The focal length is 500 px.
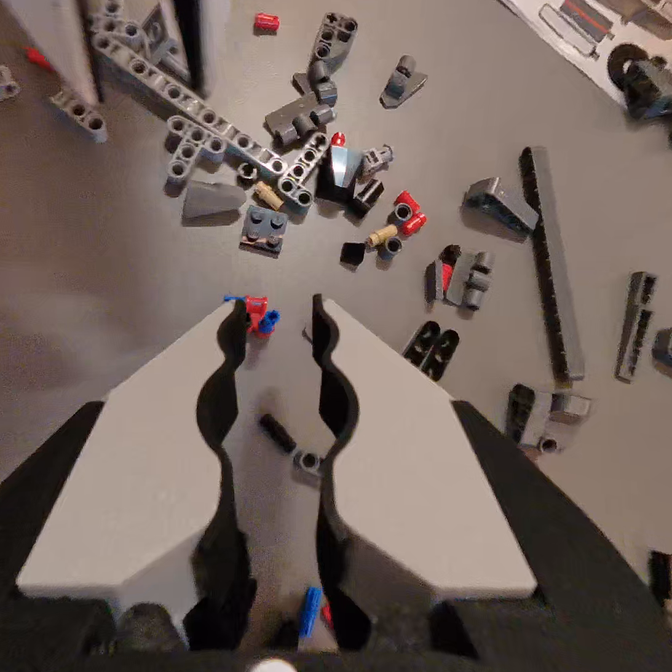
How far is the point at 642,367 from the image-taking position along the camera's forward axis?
0.234 meters

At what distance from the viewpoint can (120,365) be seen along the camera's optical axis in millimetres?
171

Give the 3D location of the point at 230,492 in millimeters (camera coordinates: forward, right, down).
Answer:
(75, -17, 25)

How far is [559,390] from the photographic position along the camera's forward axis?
0.220 meters

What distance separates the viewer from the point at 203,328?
11.2 centimetres

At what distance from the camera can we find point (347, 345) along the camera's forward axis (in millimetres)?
111

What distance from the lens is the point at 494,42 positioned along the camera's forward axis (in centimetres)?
24.3

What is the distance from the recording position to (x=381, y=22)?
228 millimetres

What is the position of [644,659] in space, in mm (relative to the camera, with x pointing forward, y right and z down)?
(60, 34, 37)

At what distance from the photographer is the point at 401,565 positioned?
0.066 m

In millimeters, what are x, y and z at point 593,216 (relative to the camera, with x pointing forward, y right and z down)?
(241, 112, -53)

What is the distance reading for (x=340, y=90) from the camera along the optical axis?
8.51 inches

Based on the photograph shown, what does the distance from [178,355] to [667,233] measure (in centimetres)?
24.1
